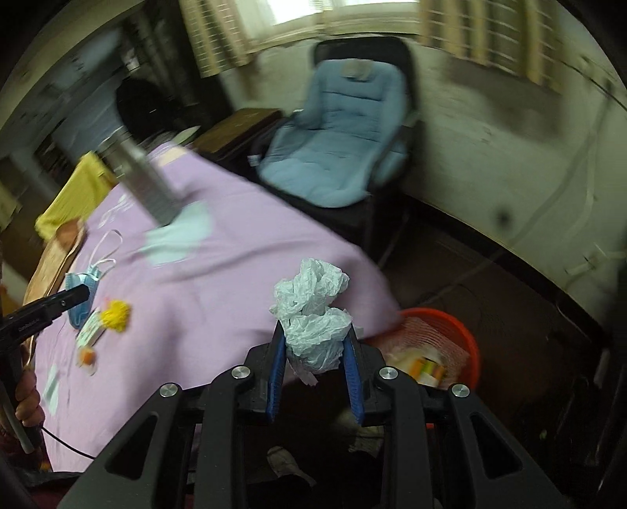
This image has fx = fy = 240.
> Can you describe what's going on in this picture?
A black gripper with blue pads holds a crumpled, whitish wad in a dim room. Beside it is a surface covered in lilac cloth with a metallic cylinder, a face mask and a small yellow item on it. A cushioned chair stands under a curtained window, and a round reddish-orange container sits on the dark floor.
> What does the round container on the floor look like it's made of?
It looks like it's made of plastic.
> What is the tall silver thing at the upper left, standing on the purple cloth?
A metallic cylinder, like a flask
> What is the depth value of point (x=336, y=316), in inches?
4.4 in
